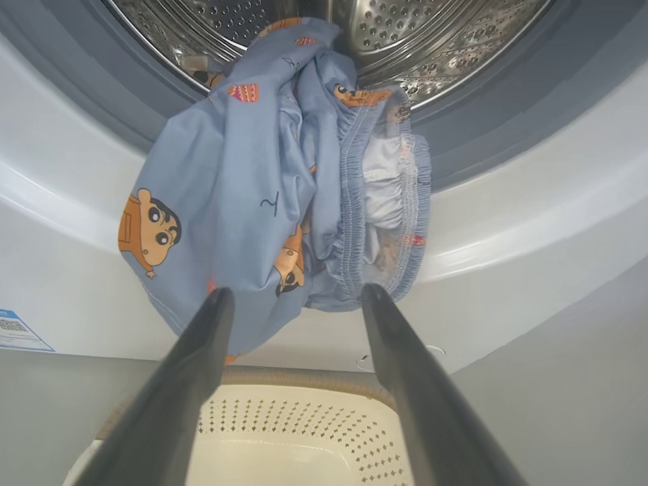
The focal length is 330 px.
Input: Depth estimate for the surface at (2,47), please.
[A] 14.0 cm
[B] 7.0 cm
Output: [A]
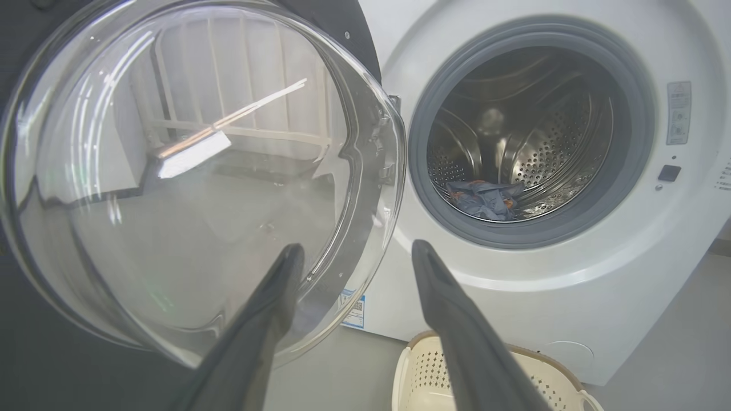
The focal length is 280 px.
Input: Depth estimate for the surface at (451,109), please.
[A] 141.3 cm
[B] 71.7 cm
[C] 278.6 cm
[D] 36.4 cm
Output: [B]
